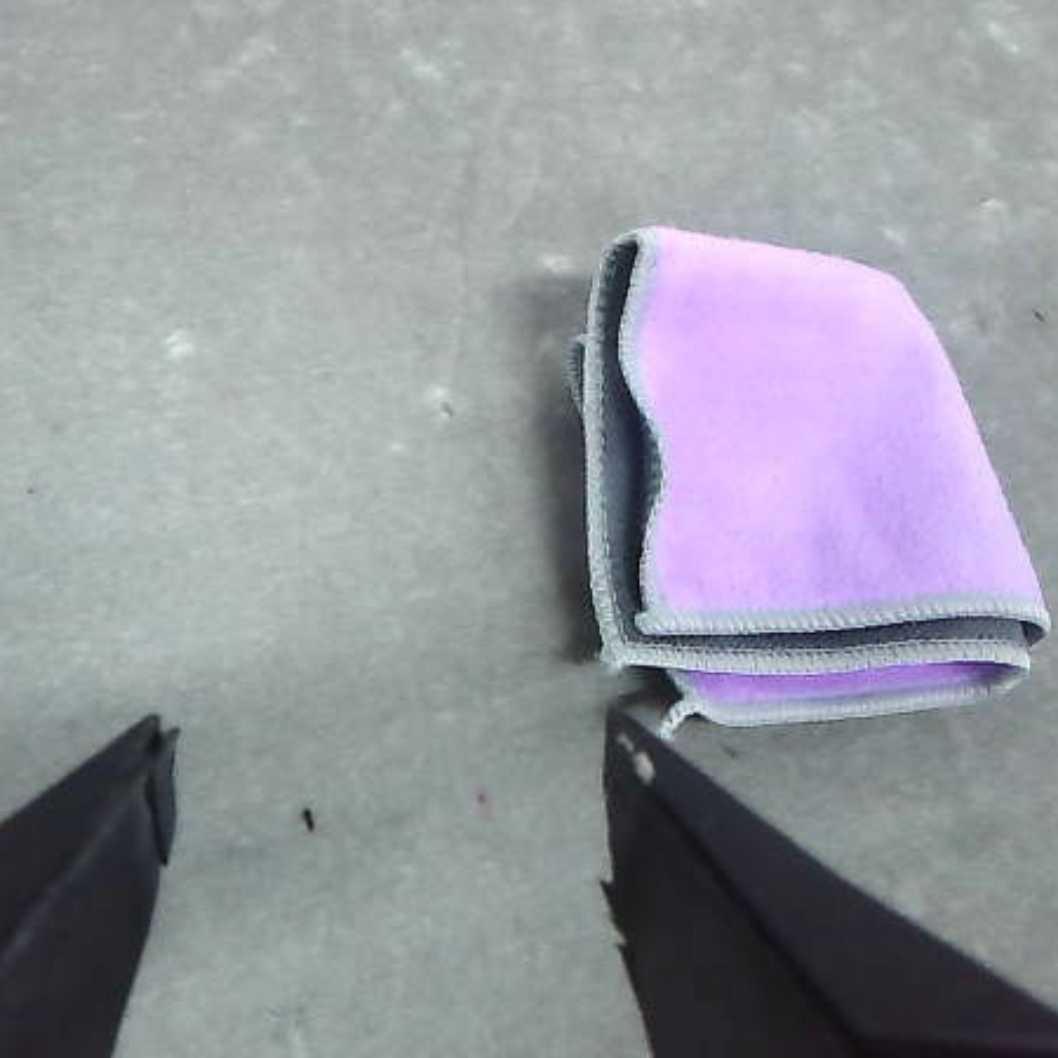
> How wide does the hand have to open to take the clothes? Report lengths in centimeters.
11.4
